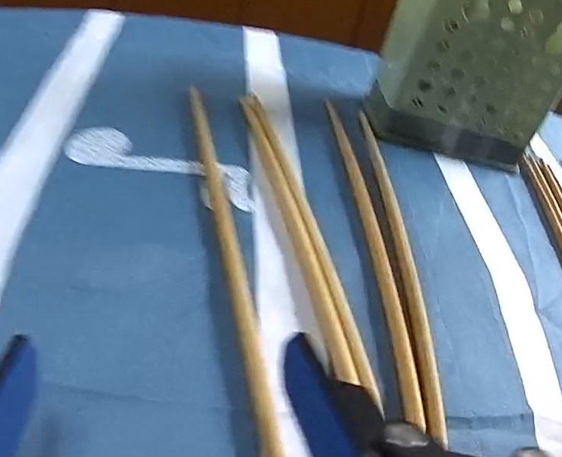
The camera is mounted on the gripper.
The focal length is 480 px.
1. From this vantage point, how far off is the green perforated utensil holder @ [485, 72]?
27.4 cm
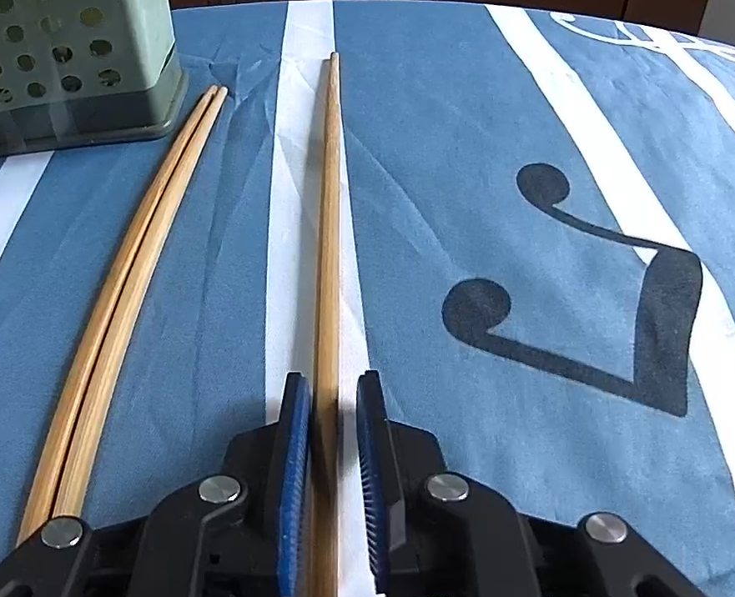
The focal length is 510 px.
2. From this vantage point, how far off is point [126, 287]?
14.4 cm
